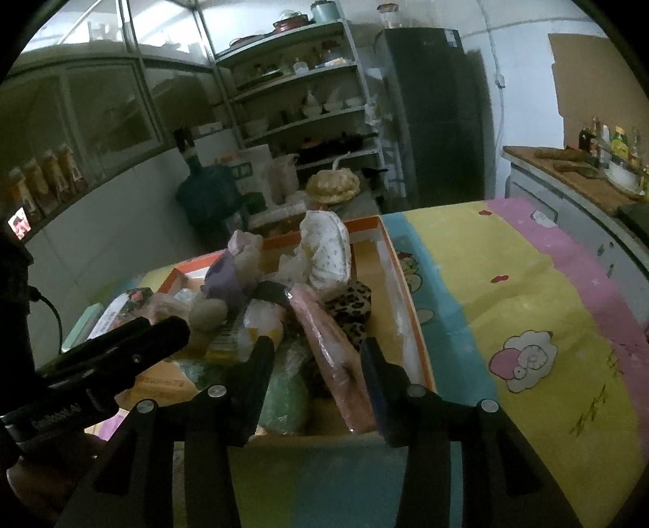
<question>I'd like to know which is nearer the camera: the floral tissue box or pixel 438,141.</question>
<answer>No floral tissue box visible.</answer>
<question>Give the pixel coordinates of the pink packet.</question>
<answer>337,357</answer>
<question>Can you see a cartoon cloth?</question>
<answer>Yes.</answer>
